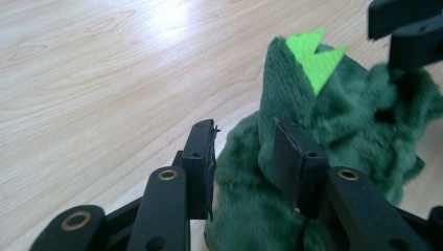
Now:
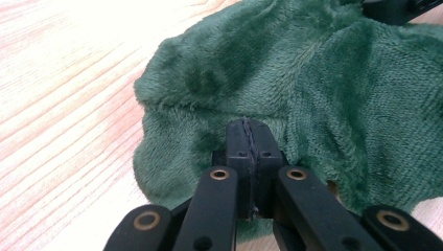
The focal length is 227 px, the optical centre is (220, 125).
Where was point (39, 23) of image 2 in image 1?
[122, 91]
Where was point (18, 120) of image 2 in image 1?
[107, 179]
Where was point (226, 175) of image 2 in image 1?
on the gripper
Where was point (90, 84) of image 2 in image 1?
[163, 150]
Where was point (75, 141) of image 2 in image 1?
hidden
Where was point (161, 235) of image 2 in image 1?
on the gripper
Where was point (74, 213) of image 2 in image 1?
out of view
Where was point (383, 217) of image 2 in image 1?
on the gripper
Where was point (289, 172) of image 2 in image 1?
on the gripper
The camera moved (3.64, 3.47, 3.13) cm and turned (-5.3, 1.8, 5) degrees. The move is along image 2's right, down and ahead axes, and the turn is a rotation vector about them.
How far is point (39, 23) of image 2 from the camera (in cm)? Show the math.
Same point in image 1: (122, 91)
Lens distortion: small
Without the rotation = (122, 91) rotated by (5.3, -1.8, -5) degrees = (108, 78)
Disparity in x = 108 - 39 = 69 px
Pixels from centre = 108 - 220 = -112 px
Depth = (focal length * move right - pixels from centre * move ahead) / disparity = (227 * 3.64 - (-112) * 3.13) / 69 = (826.28 - (-350.56)) / 69 = 1176.84 / 69 = 17.1 cm
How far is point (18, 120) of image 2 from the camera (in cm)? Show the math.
Same point in image 1: (107, 179)
Lens distortion: small
Without the rotation = (107, 179) rotated by (5.3, -1.8, -5) degrees = (105, 168)
Disparity in x = 105 - 18 = 87 px
Pixels from centre = 105 - 220 = -115 px
Depth = (focal length * move right - pixels from centre * move ahead) / disparity = (227 * 3.64 - (-115) * 3.13) / 87 = (826.28 - (-359.95)) / 87 = 1186.23 / 87 = 13.6 cm
